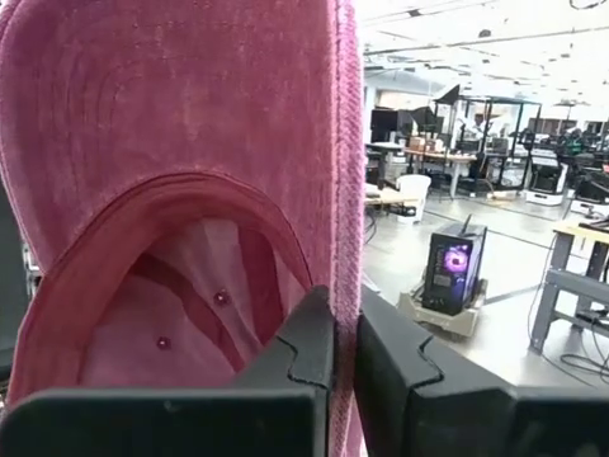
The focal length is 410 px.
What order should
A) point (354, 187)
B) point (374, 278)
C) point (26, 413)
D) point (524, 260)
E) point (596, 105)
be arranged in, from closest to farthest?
1. point (26, 413)
2. point (354, 187)
3. point (374, 278)
4. point (524, 260)
5. point (596, 105)

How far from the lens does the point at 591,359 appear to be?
245.7 centimetres

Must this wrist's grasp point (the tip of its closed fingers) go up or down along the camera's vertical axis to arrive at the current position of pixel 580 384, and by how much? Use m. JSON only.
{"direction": "down", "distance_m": 0.827}

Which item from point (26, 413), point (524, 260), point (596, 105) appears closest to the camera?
point (26, 413)

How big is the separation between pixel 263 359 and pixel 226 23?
0.113 meters

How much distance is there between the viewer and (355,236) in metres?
0.081

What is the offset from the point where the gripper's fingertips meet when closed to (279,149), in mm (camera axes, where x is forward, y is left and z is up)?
(27, 17, 45)

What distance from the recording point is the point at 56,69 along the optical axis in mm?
139

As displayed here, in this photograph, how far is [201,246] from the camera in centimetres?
16.1

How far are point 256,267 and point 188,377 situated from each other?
0.051 metres

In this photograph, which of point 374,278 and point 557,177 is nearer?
point 374,278

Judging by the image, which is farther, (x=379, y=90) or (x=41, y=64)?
(x=379, y=90)

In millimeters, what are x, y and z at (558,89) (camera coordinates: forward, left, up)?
(5317, -3304, 1804)

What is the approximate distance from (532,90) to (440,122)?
47.47 inches

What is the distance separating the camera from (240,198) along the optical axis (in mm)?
153

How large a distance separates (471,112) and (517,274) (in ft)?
9.295

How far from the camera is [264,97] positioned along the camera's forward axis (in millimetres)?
134

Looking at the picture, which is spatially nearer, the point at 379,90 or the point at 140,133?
the point at 140,133

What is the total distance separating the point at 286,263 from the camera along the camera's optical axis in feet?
0.489

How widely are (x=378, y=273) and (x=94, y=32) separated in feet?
11.488

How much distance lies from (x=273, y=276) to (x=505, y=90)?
633.9cm

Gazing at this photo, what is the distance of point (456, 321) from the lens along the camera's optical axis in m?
2.582

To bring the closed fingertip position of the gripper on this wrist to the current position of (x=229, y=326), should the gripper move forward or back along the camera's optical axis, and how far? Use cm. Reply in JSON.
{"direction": "forward", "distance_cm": 4.8}

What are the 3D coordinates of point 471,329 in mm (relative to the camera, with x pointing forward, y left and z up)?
(2601, -1061, -642)

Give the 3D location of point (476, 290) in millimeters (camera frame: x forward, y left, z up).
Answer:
(2956, -1241, -445)

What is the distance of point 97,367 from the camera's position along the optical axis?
0.154m

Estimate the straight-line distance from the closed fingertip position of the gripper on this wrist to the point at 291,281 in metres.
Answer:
0.042
